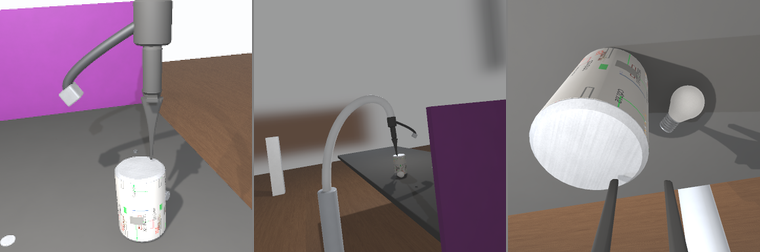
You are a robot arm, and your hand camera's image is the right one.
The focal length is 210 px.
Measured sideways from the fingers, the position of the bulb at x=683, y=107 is 4 cm to the right.
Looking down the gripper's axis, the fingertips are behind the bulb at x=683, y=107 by 8 cm.
